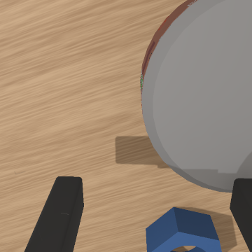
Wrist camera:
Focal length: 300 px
Query: Looking at the image, is the nut situated on the gripper's left or right?
Result: right
Query: Compute the up-down displacement of the nut from the gripper's pointing axis in the gripper's own frame. (Unit: centimetres) A rough figure will do.
Result: down: 4
